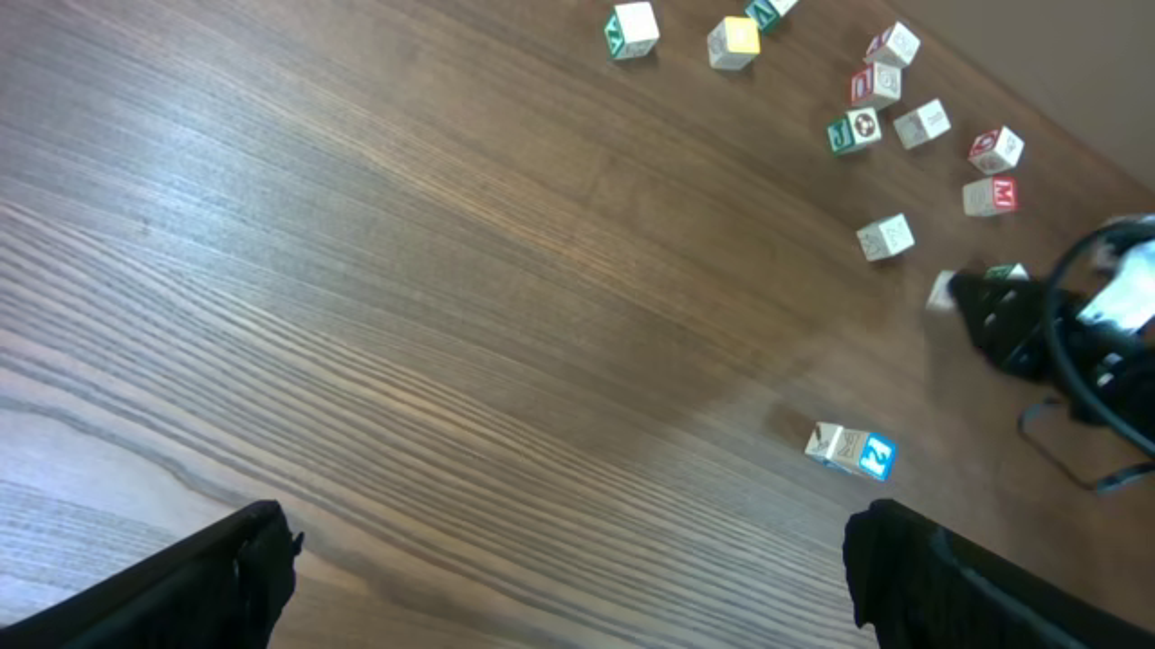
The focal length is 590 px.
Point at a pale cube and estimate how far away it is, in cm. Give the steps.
Position in the image: (632, 27)
Endpoints: (605, 35), (656, 25)
Size in the image = sqrt((656 - 605)^2 + (35 - 25)^2) = 52 px
True size: about 4.1 cm
Distance = focal length * true size / size in the image = 590 * 4.1 / 52 = 46.5 cm
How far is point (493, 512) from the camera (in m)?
0.423
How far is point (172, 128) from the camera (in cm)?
38.3
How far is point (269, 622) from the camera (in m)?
0.090
